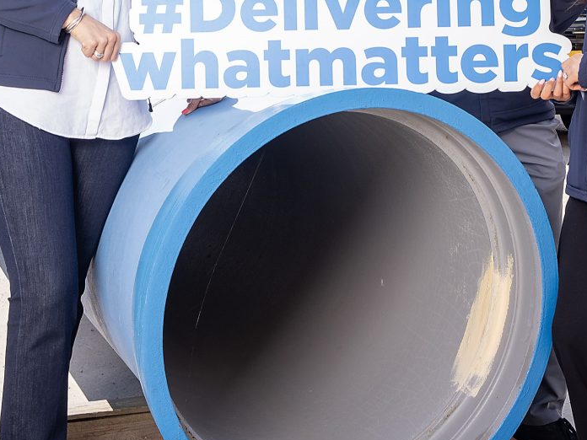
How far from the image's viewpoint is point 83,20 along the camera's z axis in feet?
8.08

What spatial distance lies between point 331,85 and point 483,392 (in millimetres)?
955

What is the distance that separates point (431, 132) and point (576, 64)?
16.4 inches

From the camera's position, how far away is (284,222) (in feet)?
13.0

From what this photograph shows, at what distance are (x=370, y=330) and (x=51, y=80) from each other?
131 cm

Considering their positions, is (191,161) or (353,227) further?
(353,227)

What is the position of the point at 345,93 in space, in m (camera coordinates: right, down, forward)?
(0.12, -0.30, 2.42)

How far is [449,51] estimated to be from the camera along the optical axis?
2.58 m

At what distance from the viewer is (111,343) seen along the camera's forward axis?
302 centimetres

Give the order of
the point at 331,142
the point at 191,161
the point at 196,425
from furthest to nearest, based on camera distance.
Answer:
1. the point at 331,142
2. the point at 196,425
3. the point at 191,161

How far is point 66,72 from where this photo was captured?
257cm

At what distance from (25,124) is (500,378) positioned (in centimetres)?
140

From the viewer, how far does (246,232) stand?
13.4 feet

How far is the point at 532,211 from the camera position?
2.64 metres

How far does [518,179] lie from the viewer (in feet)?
8.57

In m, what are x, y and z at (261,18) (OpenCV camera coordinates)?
(-0.08, -0.50, 2.54)

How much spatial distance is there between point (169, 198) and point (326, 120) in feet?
4.26

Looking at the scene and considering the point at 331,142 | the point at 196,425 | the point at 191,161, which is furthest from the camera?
the point at 331,142

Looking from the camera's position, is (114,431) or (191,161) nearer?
(191,161)

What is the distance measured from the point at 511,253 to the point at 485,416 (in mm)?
444

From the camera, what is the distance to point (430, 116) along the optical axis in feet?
8.24

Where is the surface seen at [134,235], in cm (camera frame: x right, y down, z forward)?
(-38, 4, 255)

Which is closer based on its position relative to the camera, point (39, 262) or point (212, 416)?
point (39, 262)
